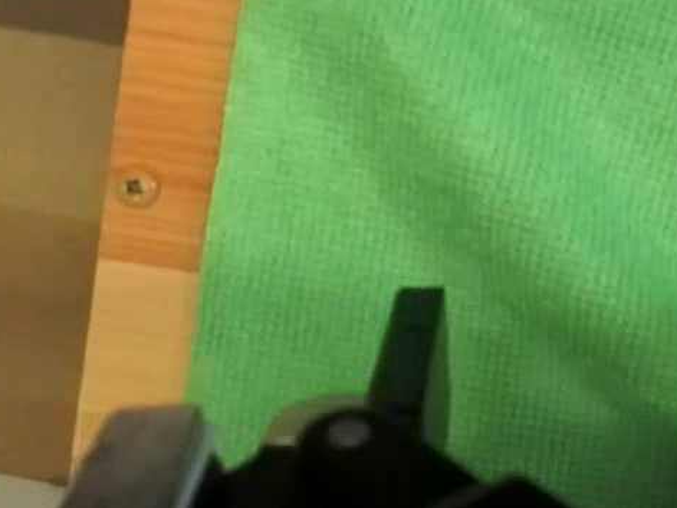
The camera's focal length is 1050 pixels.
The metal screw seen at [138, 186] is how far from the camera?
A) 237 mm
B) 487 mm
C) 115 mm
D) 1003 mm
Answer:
A
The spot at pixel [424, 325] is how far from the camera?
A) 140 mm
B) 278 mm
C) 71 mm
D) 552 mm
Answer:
A
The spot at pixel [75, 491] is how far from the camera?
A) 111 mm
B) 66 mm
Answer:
A
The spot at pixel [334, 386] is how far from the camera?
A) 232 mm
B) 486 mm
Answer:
A
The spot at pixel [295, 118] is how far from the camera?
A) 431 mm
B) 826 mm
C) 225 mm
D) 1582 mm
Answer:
C
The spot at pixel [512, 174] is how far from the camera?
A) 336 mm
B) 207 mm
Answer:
B
